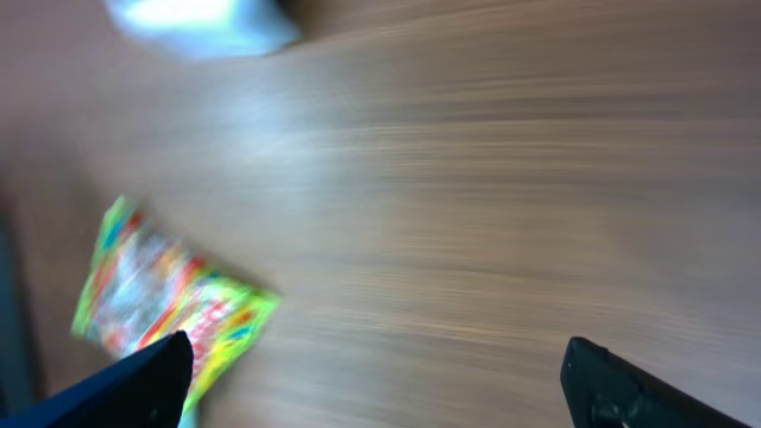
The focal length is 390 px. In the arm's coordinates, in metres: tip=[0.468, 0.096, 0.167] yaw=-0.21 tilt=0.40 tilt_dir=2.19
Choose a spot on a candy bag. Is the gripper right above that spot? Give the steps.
Candy bag: at (157, 293)
Going straight down, the gripper lands at: (457, 223)
Gap right in the picture ~ -0.246 m
Gap up in the picture ~ -0.071 m
Picture right, in the arm's axes = (cos(yaw), sin(yaw)) = (cos(-0.21), sin(-0.21)) = (0.978, -0.208)
Picture up, in the arm's axes = (-sin(yaw), cos(yaw)) = (0.208, 0.978)
Move = gap right * picture right + gap up * picture up = -0.246 * (0.978, -0.208) + (-0.071) * (0.208, 0.978) = (-0.255, -0.018) m
Target = tip + move = (0.468, 0.096) + (-0.255, -0.018) = (0.213, 0.078) m
Length of the move = sqrt((-0.255)**2 + (-0.018)**2) = 0.256 m
Lined up (within 0.02 m)? 0.256 >= 0.02, so no
